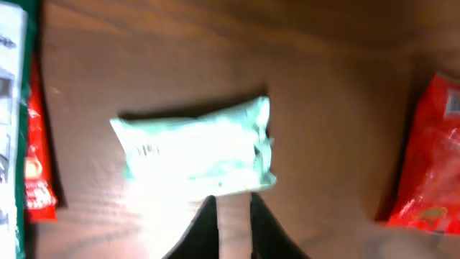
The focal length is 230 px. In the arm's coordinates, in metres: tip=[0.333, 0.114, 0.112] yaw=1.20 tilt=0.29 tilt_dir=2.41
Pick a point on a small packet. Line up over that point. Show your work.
Small packet: at (40, 198)
Where the gripper would land: (214, 149)
Offset right in the picture ≈ -0.151 m
Offset up in the picture ≈ -0.043 m
Picture right, in the arm's axes = (cos(yaw), sin(yaw)) = (cos(1.20), sin(1.20)) = (0.362, 0.932)
Picture up, in the arm's axes = (-sin(yaw), cos(yaw)) = (-0.932, 0.362)
Move = offset right × picture right + offset up × picture up = -0.151 × (0.362, 0.932) + (-0.043) × (-0.932, 0.362) = (-0.015, -0.156) m
Goal = tip + move = (0.333, 0.114) + (-0.015, -0.156) = (0.318, -0.042) m
Length of the move = √((-0.015)² + (-0.156)²) = 0.157 m
Already lined up (within 0.02 m)? 0.157 ≥ 0.02, so no
